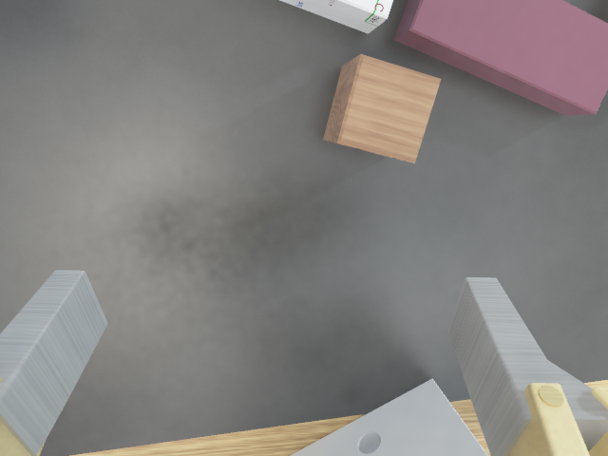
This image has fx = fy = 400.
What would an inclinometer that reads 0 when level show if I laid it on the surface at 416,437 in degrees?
90 degrees

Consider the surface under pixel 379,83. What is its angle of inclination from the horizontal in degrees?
0 degrees

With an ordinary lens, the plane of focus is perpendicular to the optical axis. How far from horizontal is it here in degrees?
16 degrees

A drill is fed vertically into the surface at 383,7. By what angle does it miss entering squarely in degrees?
1 degree

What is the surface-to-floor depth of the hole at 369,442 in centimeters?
0.9cm

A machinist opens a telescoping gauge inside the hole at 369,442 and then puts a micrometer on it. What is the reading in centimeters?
1.3cm

